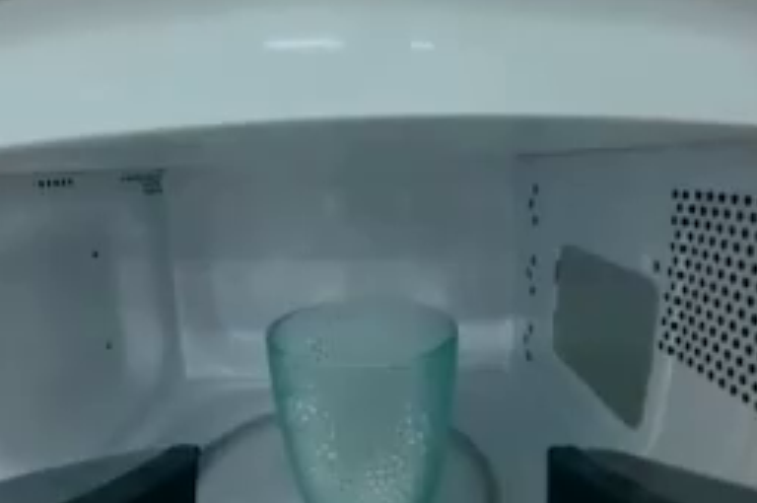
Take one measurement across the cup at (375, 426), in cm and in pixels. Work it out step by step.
Real size ≈ 6.8 cm
Edge pixels: (283, 437), (453, 417)
Apparent size = √((453 − 283)² + (437 − 417)²) = 171 px
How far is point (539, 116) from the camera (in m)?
0.073
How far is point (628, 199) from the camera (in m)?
0.186
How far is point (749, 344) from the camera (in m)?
0.114
